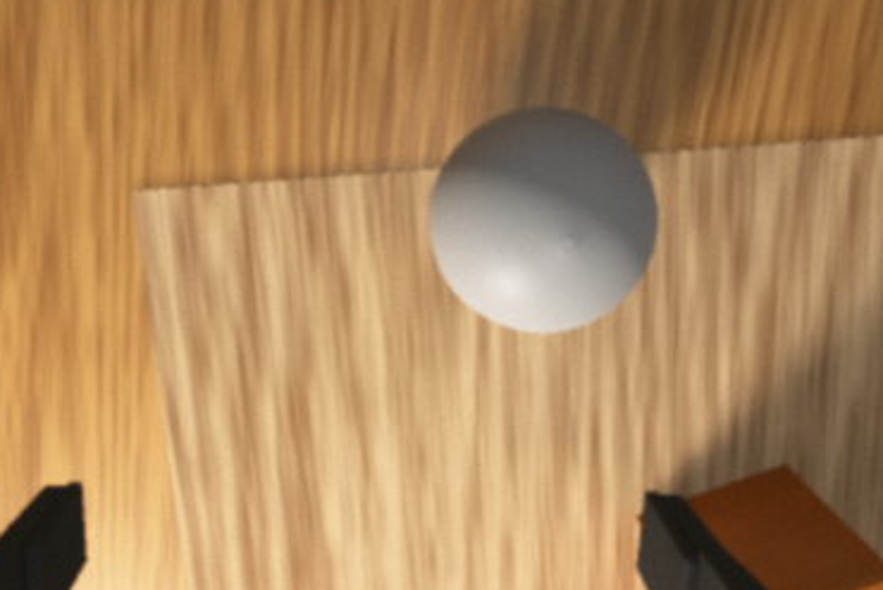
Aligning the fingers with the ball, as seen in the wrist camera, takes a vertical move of 2.7 centimetres up.
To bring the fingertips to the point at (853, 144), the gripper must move 13.9 centimetres right, 3.6 centimetres up and 12.9 centimetres forward.
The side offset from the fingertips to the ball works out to 3.8 centimetres right.
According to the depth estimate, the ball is 17.5 centimetres from the camera.
